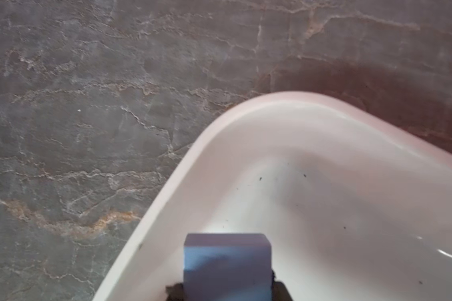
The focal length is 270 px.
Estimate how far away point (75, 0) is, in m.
0.261
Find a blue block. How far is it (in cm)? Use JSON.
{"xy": [226, 269], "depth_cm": 9.0}
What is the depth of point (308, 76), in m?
0.190
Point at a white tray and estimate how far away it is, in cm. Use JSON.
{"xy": [448, 282], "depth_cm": 13.7}
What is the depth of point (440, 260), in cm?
14.0
